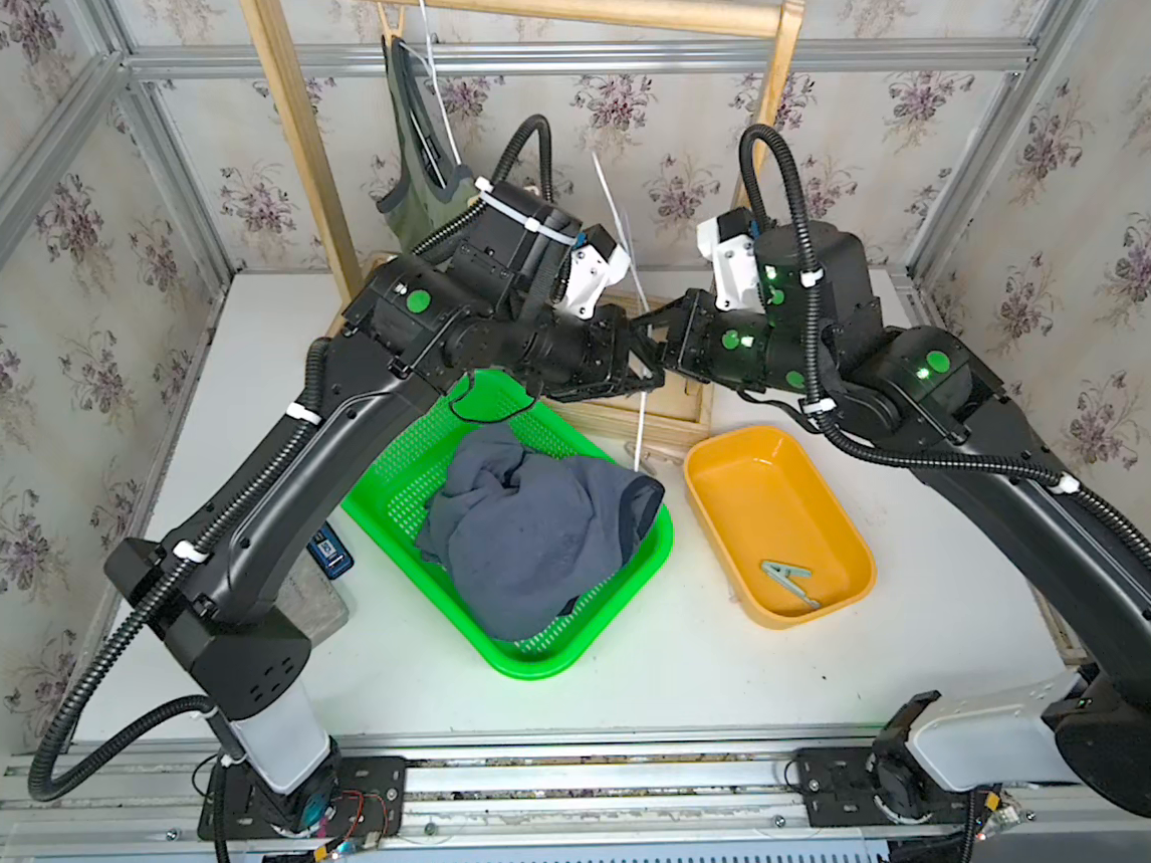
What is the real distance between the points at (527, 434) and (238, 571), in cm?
57.7
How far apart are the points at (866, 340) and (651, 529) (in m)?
0.431
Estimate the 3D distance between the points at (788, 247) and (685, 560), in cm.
56.0
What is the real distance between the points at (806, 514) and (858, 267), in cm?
55.1
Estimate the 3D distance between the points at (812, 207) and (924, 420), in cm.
83.2
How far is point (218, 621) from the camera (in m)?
0.409
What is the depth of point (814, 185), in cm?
117.0
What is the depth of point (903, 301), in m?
1.218
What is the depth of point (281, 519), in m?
0.422
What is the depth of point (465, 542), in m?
0.820
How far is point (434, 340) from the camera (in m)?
0.440
